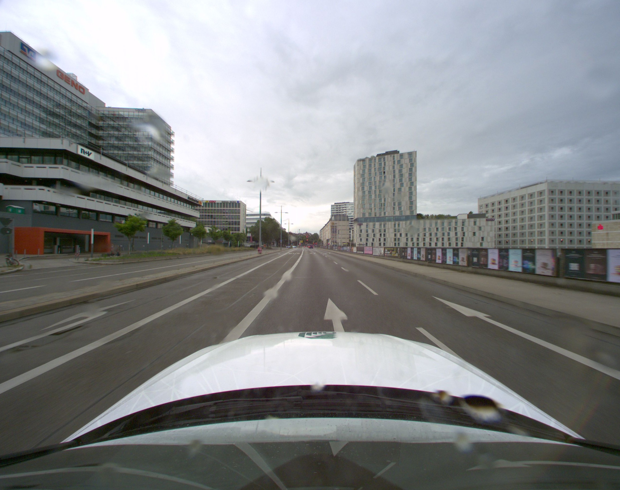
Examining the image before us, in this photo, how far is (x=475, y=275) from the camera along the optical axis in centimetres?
1012

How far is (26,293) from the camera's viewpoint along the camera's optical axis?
26.2 ft

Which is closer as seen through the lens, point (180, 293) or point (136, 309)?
point (136, 309)

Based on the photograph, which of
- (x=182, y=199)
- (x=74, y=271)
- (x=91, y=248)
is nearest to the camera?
(x=74, y=271)

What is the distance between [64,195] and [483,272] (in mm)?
54842

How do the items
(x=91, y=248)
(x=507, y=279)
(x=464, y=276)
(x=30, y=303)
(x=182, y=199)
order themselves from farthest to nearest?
(x=182, y=199)
(x=91, y=248)
(x=464, y=276)
(x=507, y=279)
(x=30, y=303)

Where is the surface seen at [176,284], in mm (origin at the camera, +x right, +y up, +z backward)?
(-5649, -1650, -9521)

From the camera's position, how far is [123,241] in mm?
51060

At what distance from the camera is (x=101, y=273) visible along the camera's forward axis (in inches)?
575

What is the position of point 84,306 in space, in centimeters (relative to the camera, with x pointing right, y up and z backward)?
(-600, -163, -605)

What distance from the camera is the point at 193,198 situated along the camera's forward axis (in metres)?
76.7

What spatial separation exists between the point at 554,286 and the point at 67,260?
39833mm

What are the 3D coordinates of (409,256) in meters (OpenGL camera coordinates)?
(7.24, -0.96, -17.70)

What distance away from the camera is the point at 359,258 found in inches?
1000

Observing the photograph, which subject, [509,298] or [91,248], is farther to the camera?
[91,248]

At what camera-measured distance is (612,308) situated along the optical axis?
4.81m

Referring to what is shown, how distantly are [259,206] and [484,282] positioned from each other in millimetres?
35387

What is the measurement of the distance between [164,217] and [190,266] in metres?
58.2

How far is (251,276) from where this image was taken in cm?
1189

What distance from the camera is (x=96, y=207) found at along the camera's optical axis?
42624mm

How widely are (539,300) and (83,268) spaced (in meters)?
27.6

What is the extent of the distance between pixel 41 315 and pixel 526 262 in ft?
47.0

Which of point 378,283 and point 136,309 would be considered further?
point 378,283
